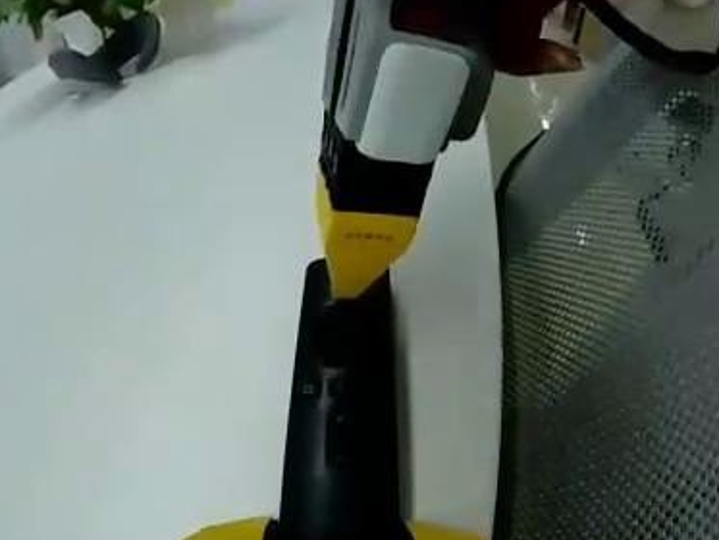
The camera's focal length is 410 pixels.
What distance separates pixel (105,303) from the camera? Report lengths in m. 0.183 m
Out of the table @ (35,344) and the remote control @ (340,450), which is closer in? The remote control
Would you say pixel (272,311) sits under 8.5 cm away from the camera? No
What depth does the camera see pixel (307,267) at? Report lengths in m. 0.184 m
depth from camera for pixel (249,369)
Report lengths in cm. 16.0 cm
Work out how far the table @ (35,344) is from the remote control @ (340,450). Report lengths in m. 0.172 m
